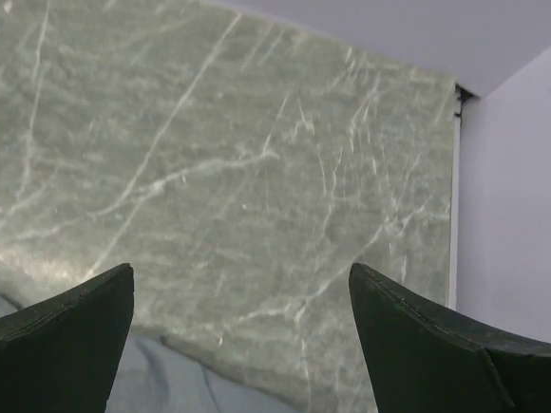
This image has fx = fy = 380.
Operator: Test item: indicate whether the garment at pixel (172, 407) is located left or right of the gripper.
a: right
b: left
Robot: b
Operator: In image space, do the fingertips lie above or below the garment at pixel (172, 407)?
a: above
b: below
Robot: a
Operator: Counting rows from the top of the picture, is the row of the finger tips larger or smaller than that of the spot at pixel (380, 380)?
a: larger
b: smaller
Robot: b
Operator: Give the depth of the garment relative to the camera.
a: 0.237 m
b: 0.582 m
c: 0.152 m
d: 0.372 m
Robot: d
